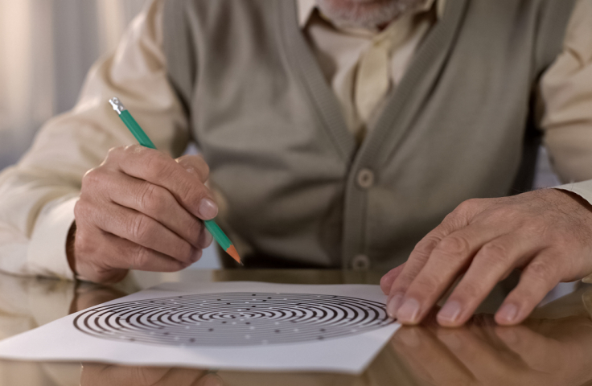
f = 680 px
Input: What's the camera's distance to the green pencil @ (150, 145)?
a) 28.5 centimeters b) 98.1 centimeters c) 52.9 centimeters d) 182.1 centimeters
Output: c)
